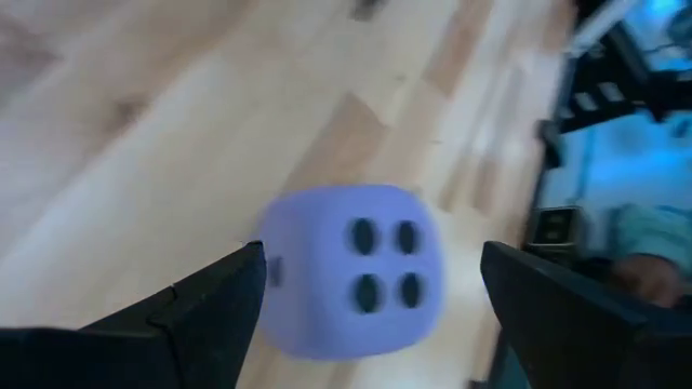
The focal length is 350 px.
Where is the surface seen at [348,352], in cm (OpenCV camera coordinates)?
(0.0, 6.5, 14.7)

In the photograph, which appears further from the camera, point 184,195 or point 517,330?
point 184,195

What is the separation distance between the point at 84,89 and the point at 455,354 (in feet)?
1.003

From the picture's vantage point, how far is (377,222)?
16.5 centimetres

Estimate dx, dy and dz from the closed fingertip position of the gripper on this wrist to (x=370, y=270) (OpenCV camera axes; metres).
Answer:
(0.000, 0.014, 0.048)

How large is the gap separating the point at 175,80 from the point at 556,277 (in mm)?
214

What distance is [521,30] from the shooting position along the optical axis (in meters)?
0.437

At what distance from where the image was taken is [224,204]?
0.207 meters

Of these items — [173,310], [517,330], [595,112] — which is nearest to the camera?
[173,310]

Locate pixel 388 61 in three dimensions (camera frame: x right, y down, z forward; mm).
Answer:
(35, -118, 302)

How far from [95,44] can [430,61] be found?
0.263m

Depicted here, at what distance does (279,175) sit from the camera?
22.9 centimetres

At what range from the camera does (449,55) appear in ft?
1.141

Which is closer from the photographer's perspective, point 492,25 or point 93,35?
point 93,35

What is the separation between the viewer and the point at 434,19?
346 millimetres

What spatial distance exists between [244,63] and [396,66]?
136 millimetres

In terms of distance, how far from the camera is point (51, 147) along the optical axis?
16.8 centimetres

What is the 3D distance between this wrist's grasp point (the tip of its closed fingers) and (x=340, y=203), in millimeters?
51

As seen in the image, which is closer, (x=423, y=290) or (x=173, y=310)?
(x=173, y=310)

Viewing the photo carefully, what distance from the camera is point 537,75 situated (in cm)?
43.8

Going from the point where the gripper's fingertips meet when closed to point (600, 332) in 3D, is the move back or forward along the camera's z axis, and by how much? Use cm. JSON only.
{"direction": "back", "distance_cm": 4.6}

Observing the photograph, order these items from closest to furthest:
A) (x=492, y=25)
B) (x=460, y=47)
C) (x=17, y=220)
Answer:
(x=17, y=220)
(x=460, y=47)
(x=492, y=25)

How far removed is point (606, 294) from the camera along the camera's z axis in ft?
0.234

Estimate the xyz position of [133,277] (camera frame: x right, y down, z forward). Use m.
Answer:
(-0.109, 0.040, 0.176)

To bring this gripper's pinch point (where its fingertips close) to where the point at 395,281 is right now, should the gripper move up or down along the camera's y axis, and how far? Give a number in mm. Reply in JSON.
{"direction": "down", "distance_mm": 20}

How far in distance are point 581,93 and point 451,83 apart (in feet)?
1.476

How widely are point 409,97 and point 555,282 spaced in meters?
0.254
